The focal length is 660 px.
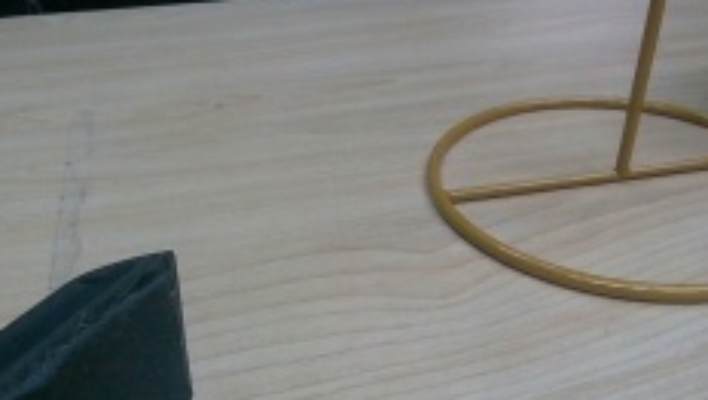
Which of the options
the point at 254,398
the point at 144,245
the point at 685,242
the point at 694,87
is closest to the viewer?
the point at 254,398

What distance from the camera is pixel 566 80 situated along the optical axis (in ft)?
1.20

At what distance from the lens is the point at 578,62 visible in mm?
390

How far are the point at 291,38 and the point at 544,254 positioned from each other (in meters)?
0.28

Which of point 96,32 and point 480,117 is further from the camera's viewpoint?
point 96,32

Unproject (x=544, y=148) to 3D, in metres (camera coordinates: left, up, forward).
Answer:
(-0.087, 0.023, 0.294)

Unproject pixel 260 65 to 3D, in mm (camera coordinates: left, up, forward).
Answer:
(52, 77, 406)

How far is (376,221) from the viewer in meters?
0.25

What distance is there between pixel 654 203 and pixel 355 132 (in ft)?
0.46

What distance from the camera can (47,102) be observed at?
1.207 feet

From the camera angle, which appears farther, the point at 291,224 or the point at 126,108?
the point at 126,108

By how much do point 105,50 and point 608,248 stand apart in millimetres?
342

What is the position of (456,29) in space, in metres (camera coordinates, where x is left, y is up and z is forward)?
(-0.070, 0.115, 0.454)

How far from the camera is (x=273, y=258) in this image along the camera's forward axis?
0.766 feet

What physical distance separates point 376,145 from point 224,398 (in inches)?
6.14

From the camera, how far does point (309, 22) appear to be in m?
0.48

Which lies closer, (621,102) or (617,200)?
(617,200)

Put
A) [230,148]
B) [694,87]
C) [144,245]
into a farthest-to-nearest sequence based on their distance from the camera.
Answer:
[694,87], [230,148], [144,245]

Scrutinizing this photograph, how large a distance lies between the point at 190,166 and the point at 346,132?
0.07 metres

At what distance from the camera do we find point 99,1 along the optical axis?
1.95 metres

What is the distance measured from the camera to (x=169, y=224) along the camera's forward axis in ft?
0.84

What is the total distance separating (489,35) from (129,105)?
0.23m

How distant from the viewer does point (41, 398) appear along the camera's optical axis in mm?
64
